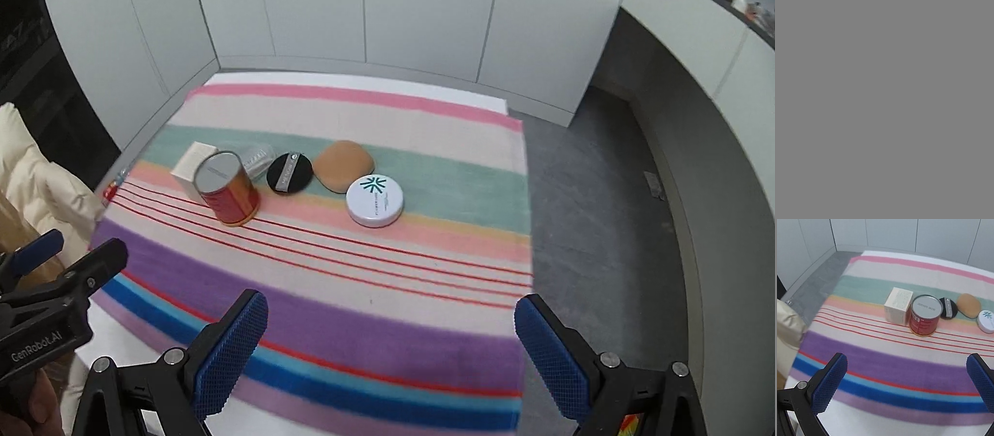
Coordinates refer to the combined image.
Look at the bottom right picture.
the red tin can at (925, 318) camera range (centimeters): 23
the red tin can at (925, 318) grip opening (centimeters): 5
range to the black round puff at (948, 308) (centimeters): 30
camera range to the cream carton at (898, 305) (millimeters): 254
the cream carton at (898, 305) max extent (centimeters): 7
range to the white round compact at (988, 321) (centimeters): 28
